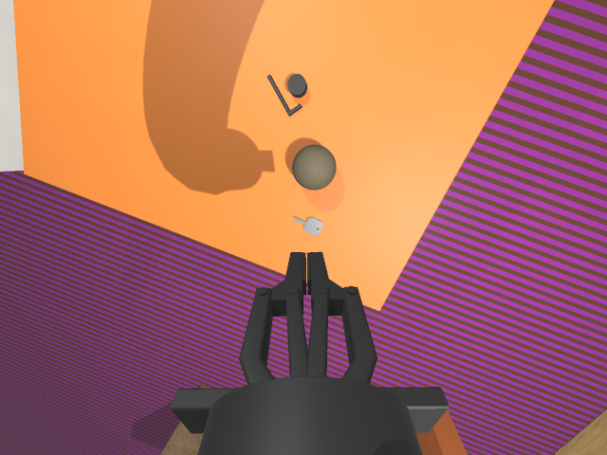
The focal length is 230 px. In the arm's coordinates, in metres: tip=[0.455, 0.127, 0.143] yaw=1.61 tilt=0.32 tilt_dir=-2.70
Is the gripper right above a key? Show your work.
Key: at (311, 225)
Spot straight below the gripper: (323, 202)
Gap right in the image ~ -0.017 m
Gap up in the image ~ -0.033 m
Image right, in the arm's axes = (cos(yaw), sin(yaw)) = (cos(1.61), sin(1.61)) = (-0.039, 0.999)
Image up, in the arm's axes = (-sin(yaw), cos(yaw)) = (-0.999, -0.039)
Move = gap right * image right + gap up * image up = -0.017 * (-0.039, 0.999) + (-0.033) * (-0.999, -0.039) = (0.034, -0.016) m
Target = tip + move = (0.455, 0.127) + (0.034, -0.016) = (0.489, 0.111) m
Distance to move = sqrt(0.034**2 + (-0.016)**2) = 0.038 m
Lined up (within 0.02 m)? 0.038 >= 0.02, so no
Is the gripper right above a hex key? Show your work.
Hex key: at (282, 98)
Spot straight below the gripper: (323, 202)
Gap right in the image ~ -0.054 m
Gap up in the image ~ 0.138 m
Image right, in the arm's axes = (cos(yaw), sin(yaw)) = (cos(1.61), sin(1.61)) = (-0.039, 0.999)
Image up, in the arm's axes = (-sin(yaw), cos(yaw)) = (-0.999, -0.039)
Move = gap right * image right + gap up * image up = -0.054 * (-0.039, 0.999) + 0.138 * (-0.999, -0.039) = (-0.136, -0.059) m
Target = tip + move = (0.455, 0.127) + (-0.136, -0.059) = (0.319, 0.068) m
Distance to move = sqrt((-0.136)**2 + (-0.059)**2) = 0.148 m
Lined up (within 0.02 m)? 0.148 >= 0.02, so no
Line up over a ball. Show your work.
Ball: at (314, 167)
Spot straight below the gripper: (323, 202)
Gap right in the image ~ -0.008 m
Gap up in the image ~ 0.052 m
Image right, in the arm's axes = (cos(yaw), sin(yaw)) = (cos(1.61), sin(1.61)) = (-0.039, 0.999)
Image up, in the arm's axes = (-sin(yaw), cos(yaw)) = (-0.999, -0.039)
Move = gap right * image right + gap up * image up = -0.008 * (-0.039, 0.999) + 0.052 * (-0.999, -0.039) = (-0.052, -0.010) m
Target = tip + move = (0.455, 0.127) + (-0.052, -0.010) = (0.403, 0.117) m
Distance to move = sqrt((-0.052)**2 + (-0.010)**2) = 0.053 m
Lined up before the move (within 0.02 m)? 0.053 >= 0.02, so no
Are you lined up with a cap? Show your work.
Cap: at (297, 85)
Spot straight below the gripper: (323, 202)
Gap right in the image ~ -0.031 m
Gap up in the image ~ 0.148 m
Image right, in the arm's axes = (cos(yaw), sin(yaw)) = (cos(1.61), sin(1.61)) = (-0.039, 0.999)
Image up, in the arm's axes = (-sin(yaw), cos(yaw)) = (-0.999, -0.039)
Move = gap right * image right + gap up * image up = -0.031 * (-0.039, 0.999) + 0.148 * (-0.999, -0.039) = (-0.147, -0.037) m
Target = tip + move = (0.455, 0.127) + (-0.147, -0.037) = (0.308, 0.090) m
Distance to move = sqrt((-0.147)**2 + (-0.037)**2) = 0.152 m
Lined up (within 0.02 m)? 0.152 >= 0.02, so no
